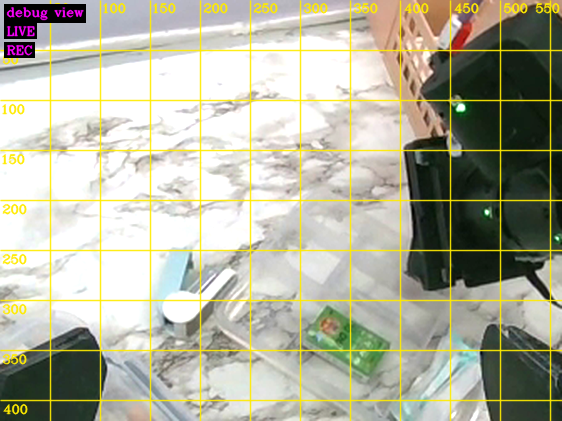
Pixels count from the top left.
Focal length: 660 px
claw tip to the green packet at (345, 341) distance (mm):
337
